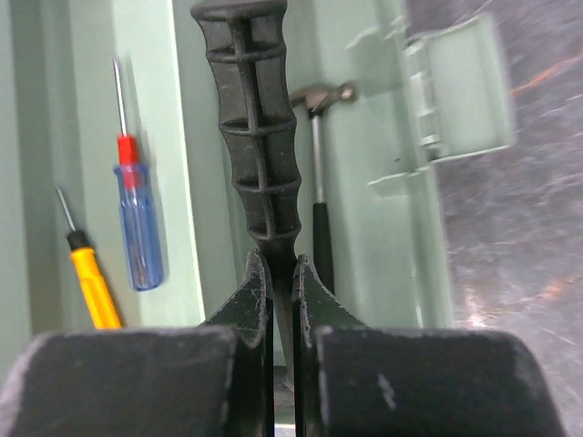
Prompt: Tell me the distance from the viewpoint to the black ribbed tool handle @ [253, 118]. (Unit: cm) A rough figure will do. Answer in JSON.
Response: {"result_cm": 10}

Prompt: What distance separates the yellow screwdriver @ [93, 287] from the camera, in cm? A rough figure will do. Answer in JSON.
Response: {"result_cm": 28}

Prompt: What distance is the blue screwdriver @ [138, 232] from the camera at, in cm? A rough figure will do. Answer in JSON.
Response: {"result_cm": 27}

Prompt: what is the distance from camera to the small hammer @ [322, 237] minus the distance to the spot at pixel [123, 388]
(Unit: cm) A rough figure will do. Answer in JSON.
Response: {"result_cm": 31}

